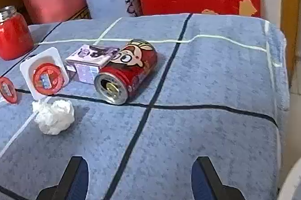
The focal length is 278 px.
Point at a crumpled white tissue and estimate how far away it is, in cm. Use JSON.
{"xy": [54, 116], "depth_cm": 29.9}
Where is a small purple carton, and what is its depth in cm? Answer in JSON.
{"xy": [91, 61], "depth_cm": 37.6}
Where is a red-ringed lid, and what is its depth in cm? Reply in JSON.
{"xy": [46, 78], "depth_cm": 38.3}
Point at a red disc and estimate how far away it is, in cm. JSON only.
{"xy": [7, 90], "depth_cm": 38.6}
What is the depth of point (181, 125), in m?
0.290
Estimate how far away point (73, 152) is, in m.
0.292
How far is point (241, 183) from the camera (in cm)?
22.0
